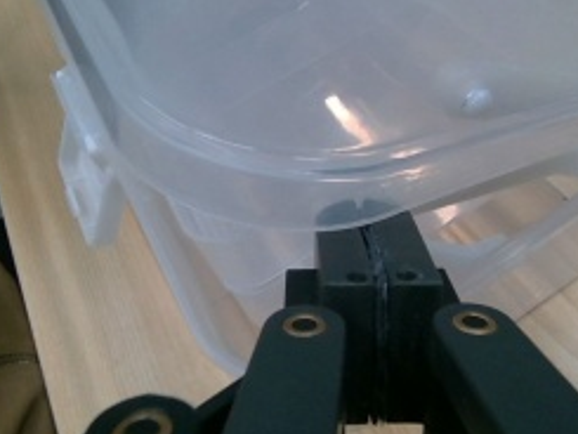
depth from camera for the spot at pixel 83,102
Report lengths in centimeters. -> ~22.1 cm.
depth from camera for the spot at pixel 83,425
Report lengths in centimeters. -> ~24.8 cm.
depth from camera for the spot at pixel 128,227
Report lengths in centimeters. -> ~31.0 cm.
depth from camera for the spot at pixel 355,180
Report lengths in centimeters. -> ~10.8 cm.
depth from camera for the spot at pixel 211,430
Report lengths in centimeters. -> ~6.2 cm.
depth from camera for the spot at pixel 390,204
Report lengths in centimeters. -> ~11.4 cm.
